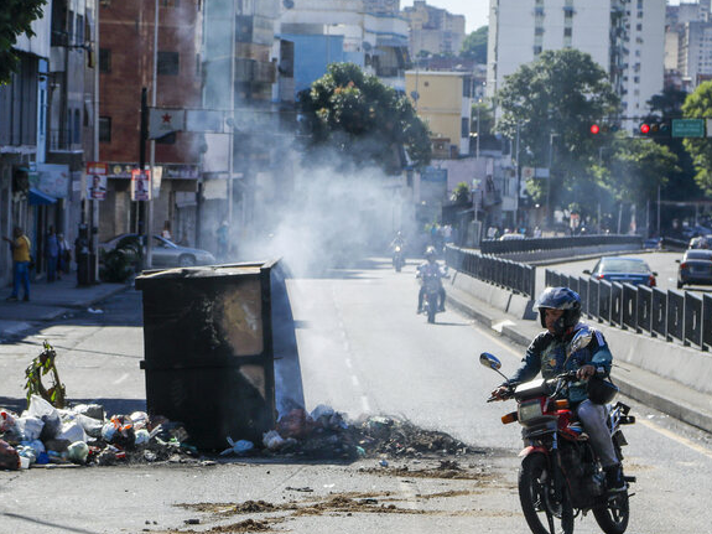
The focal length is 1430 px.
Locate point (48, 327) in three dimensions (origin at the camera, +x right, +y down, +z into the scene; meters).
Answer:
(-6.28, 1.24, 29.09)

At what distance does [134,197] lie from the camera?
47.7m

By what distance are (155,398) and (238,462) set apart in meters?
1.16

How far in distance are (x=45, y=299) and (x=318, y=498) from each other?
27353mm

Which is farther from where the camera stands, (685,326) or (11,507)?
(685,326)

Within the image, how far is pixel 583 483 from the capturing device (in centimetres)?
880

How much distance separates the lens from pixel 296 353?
14.3 meters

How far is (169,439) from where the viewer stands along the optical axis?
1279 centimetres

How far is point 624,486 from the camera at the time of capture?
9.21 m

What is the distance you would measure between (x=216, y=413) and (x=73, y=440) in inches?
52.4

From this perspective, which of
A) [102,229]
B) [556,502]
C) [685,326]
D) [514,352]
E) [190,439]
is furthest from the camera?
[102,229]

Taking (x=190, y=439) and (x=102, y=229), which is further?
(x=102, y=229)

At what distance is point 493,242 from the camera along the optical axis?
6578 centimetres

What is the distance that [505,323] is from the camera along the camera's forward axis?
30.8 meters

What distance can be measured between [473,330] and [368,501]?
848 inches

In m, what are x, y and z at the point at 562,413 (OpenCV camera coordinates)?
(1.26, 0.89, 8.74)

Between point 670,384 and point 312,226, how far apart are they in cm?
5471

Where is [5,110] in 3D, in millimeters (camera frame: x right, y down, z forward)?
(-10022, -4464, 40653)

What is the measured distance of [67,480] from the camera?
445 inches

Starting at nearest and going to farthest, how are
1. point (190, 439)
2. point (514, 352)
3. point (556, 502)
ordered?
1. point (556, 502)
2. point (190, 439)
3. point (514, 352)

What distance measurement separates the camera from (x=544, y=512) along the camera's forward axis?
343 inches

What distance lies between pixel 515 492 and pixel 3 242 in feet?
109

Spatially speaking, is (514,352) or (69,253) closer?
(514,352)
